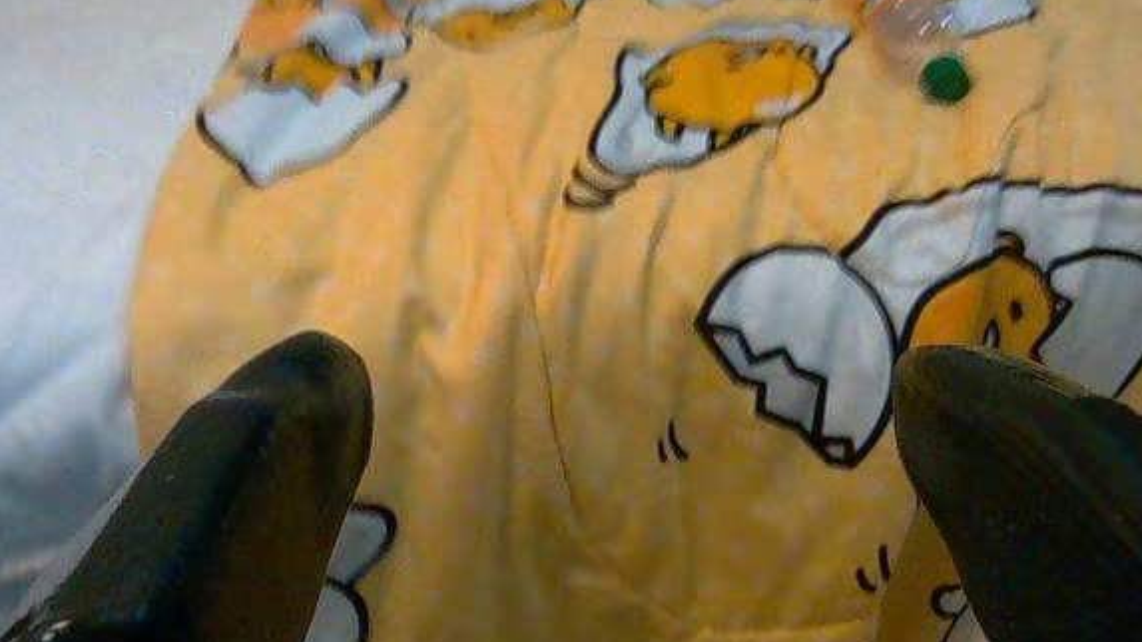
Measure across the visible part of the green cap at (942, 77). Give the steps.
Actual size ≈ 3.2 cm
Opposite edges: (927, 62), (961, 96)
Size in the image = √((961 - 927)² + (96 - 62)²) = 48 px
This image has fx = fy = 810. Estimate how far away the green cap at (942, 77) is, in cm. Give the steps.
Depth = focal length · actual size / size in the image = 810 · 3.2 / 48 = 54.0 cm
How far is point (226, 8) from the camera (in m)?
0.737
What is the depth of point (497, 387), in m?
0.377
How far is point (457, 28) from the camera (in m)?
0.624
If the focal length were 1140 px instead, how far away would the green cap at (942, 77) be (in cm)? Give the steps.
Depth = focal length · actual size / size in the image = 1140 · 3.2 / 48 = 76.0 cm
